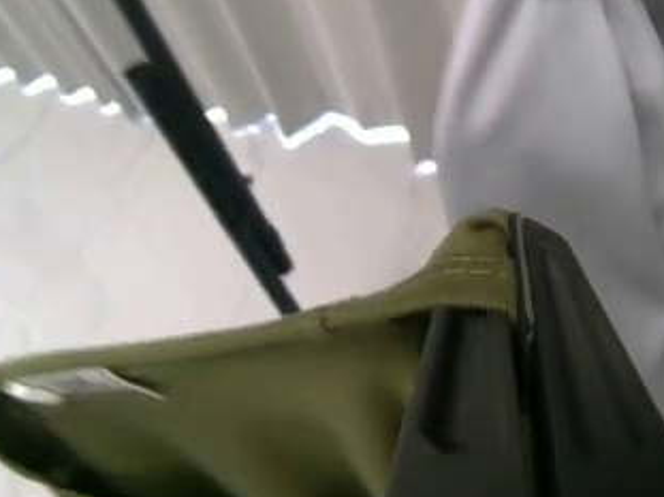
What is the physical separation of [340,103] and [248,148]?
271 mm

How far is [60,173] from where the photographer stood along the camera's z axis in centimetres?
196.2

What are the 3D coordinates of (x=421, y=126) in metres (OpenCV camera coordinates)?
(0.192, -0.258, 1.451)

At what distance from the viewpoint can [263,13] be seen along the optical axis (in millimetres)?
1523

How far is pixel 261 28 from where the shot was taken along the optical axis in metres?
1.549

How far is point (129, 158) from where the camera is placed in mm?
1919

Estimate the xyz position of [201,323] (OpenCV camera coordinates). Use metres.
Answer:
(-0.254, 0.151, 1.438)

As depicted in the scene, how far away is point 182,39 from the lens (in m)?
1.693

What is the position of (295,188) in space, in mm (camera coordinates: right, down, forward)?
(-77, -137, 1615)

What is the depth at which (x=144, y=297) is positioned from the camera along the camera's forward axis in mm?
1536

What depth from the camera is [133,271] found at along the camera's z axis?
1.600m

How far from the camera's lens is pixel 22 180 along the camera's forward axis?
1.997 m

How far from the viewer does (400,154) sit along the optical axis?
157.6 centimetres
